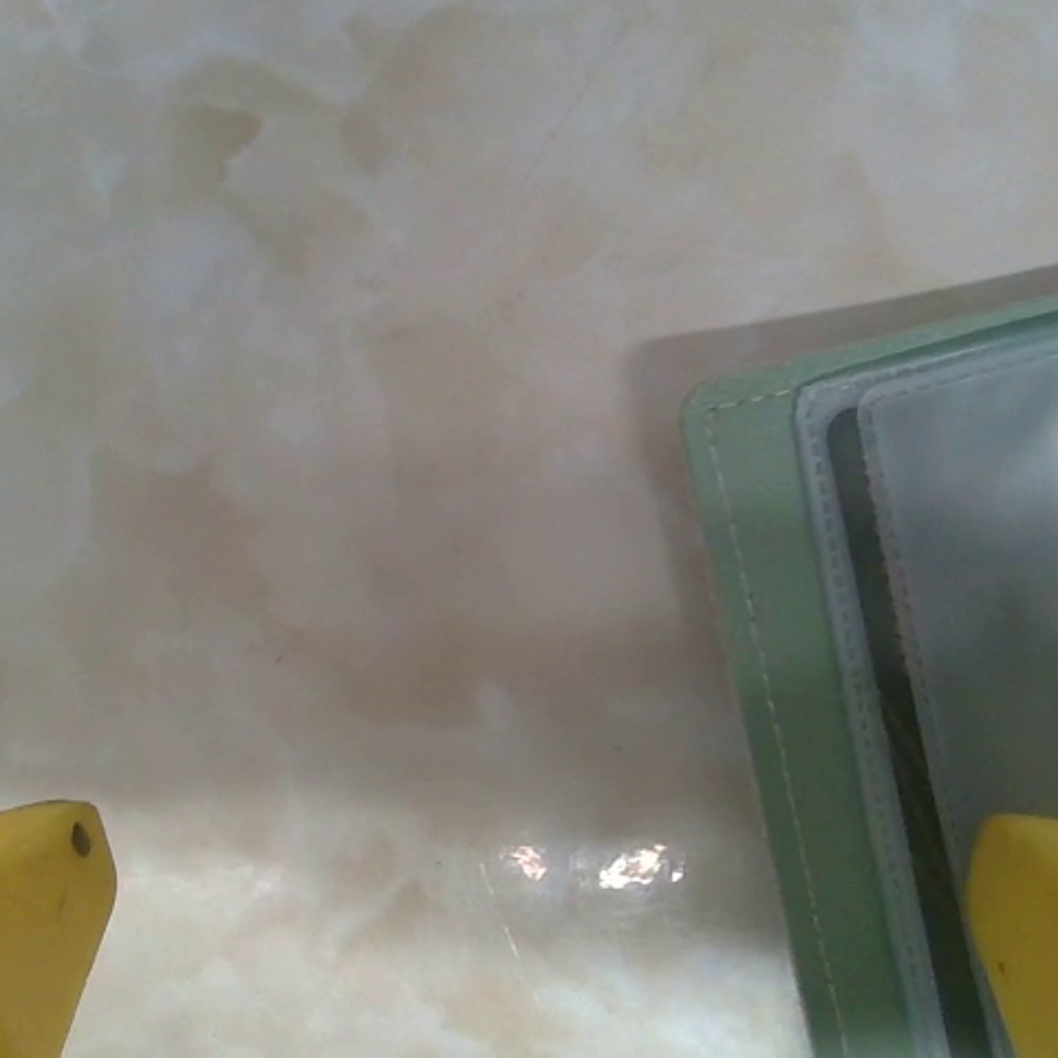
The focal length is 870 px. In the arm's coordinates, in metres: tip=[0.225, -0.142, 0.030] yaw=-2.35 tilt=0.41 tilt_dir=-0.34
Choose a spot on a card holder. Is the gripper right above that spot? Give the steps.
Card holder: at (768, 726)
Going straight down, the gripper lands at: (567, 783)
Offset right in the picture ≈ 0.025 m
Offset up in the picture ≈ 0.012 m
Picture right, in the arm's axes = (cos(yaw), sin(yaw)) = (cos(-2.35), sin(-2.35)) = (-0.703, -0.711)
Picture up, in the arm's axes = (-sin(yaw), cos(yaw)) = (0.711, -0.703)
Move = offset right × picture right + offset up × picture up = 0.025 × (-0.703, -0.711) + 0.012 × (0.711, -0.703) = (-0.009, -0.026) m
Target = tip + move = (0.225, -0.142) + (-0.009, -0.026) = (0.216, -0.168) m
Length of the move = √((-0.009)² + (-0.026)²) = 0.028 m
Lined up (within 0.02 m)? 0.028 ≥ 0.02, so no
